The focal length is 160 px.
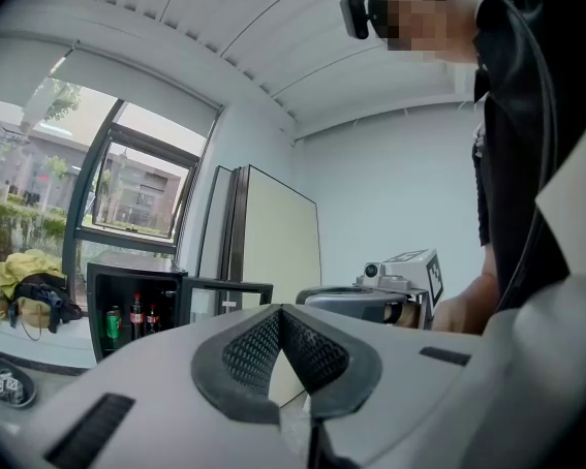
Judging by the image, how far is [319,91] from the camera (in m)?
1.310

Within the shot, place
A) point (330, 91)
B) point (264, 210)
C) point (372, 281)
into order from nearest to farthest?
point (372, 281)
point (264, 210)
point (330, 91)

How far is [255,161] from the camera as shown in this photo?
4.801ft

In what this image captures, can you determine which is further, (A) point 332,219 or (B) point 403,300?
(A) point 332,219

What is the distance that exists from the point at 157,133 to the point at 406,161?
224.0 centimetres

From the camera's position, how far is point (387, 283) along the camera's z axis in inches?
6.98

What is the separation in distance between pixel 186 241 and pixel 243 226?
55.9 cm

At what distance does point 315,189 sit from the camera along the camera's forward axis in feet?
5.581

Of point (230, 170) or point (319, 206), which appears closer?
point (230, 170)

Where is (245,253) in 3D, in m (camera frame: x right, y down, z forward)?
(-0.279, 0.114, 0.887)

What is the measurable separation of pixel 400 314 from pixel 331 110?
211.3 cm

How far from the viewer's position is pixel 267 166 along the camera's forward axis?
62.00 inches

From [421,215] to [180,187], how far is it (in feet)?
7.122

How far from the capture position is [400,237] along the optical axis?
1154 millimetres

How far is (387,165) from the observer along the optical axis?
128.5cm

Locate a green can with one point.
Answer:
(113, 324)

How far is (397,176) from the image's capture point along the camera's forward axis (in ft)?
4.013

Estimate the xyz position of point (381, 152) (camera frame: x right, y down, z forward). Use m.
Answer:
(0.879, -0.795, 1.326)
